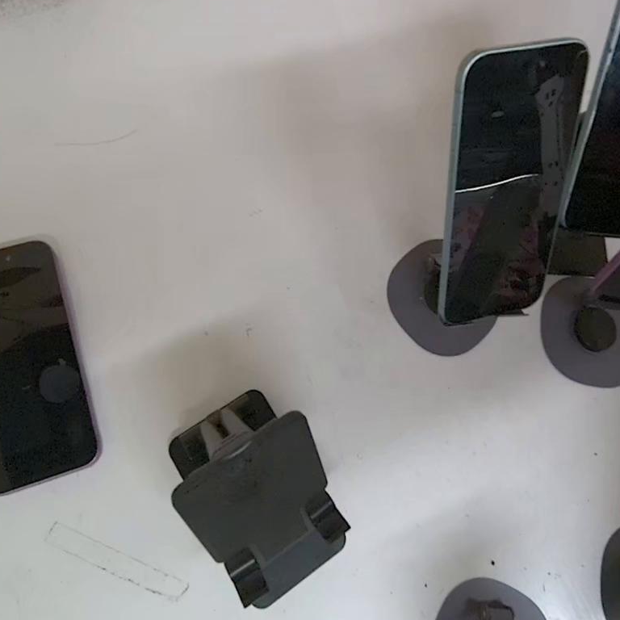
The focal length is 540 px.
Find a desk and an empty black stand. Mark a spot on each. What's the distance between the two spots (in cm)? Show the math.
Desk: pixel (150, 205), depth ≈ 39.2 cm
Empty black stand: pixel (256, 496), depth ≈ 26.1 cm
Difference across the image ≈ 19.0 cm
Depth difference = 39.2 − 26.1 = 13.1 cm
Straight-line distance = √(difference across the image² + depth difference²) = √(19.0² + 13.1²) = 23.1 cm
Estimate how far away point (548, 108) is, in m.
0.278
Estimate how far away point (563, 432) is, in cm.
39.4
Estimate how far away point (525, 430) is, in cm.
39.0
